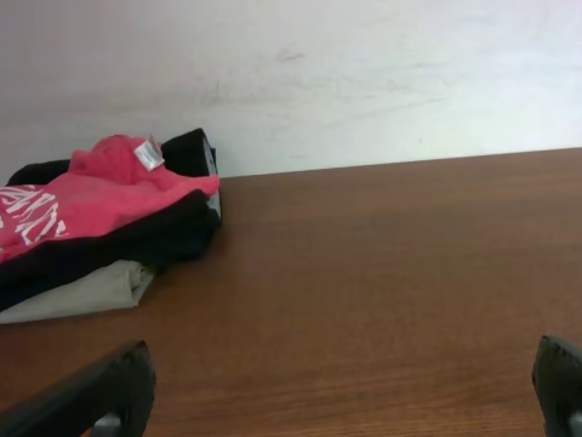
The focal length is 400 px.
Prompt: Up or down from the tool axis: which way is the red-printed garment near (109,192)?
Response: down

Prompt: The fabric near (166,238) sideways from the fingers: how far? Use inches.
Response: 7in to the left

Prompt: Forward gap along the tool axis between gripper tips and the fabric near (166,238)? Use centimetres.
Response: ~28cm

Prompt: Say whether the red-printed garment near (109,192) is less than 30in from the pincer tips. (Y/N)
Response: Y

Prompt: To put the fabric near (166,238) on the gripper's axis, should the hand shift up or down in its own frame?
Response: down

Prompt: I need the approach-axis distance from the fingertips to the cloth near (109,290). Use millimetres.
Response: ~230mm

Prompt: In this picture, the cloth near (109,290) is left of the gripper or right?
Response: left

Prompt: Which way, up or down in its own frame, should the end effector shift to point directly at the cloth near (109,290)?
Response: down

